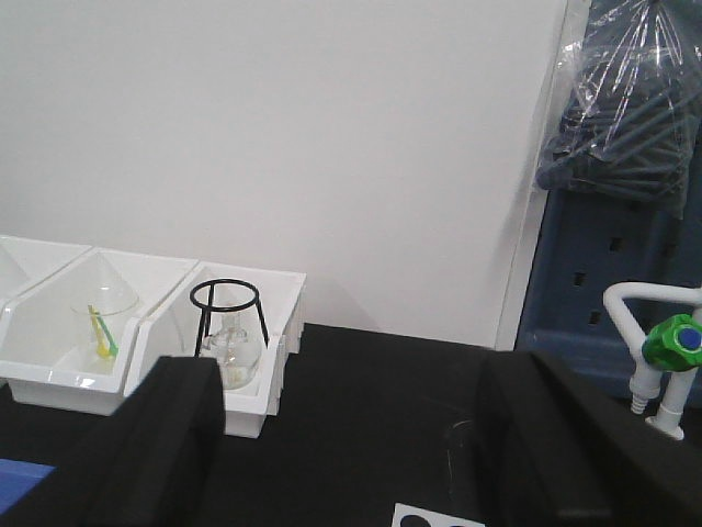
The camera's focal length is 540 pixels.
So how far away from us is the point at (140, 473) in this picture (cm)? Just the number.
7.5

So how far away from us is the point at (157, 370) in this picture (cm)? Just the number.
10.2

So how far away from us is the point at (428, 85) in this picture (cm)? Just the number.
71.4

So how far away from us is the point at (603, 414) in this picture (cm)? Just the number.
8.7

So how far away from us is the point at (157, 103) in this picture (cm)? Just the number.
76.2

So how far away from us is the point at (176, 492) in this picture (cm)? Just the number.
8.0

